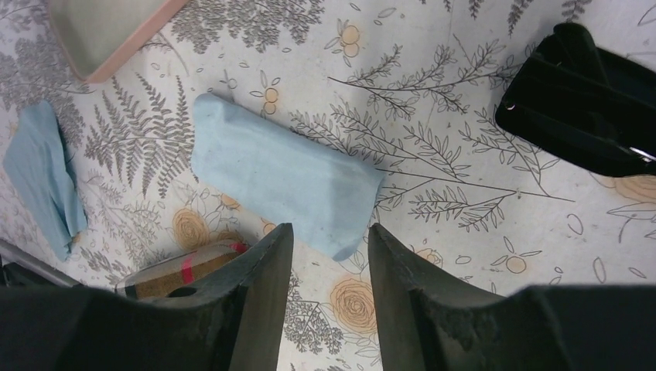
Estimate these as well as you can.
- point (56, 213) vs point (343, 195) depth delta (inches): 5.1
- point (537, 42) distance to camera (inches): 5.8
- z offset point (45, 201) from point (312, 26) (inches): 6.2
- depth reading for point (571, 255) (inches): 6.3
